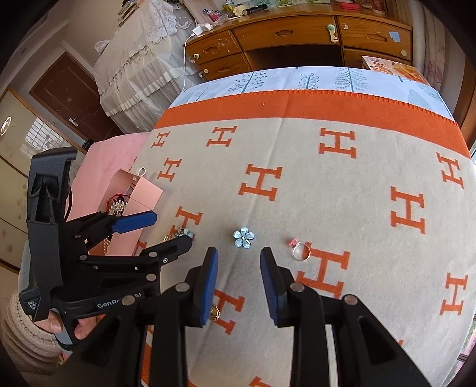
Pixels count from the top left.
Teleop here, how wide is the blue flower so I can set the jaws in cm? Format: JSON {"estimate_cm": 2.2}
